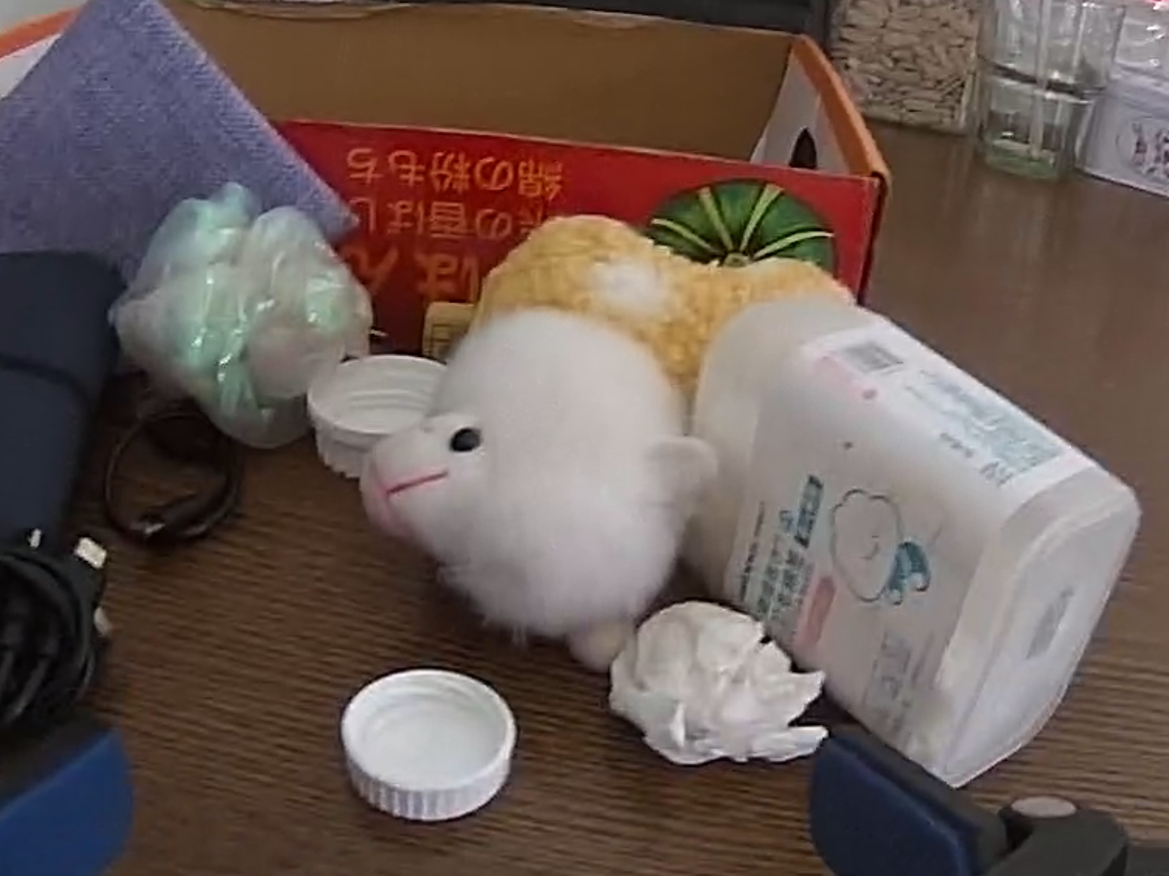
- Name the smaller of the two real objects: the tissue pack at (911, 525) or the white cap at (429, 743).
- The white cap
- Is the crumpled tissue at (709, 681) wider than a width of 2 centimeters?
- Yes
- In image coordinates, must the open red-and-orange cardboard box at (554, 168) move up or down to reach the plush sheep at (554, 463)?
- Down
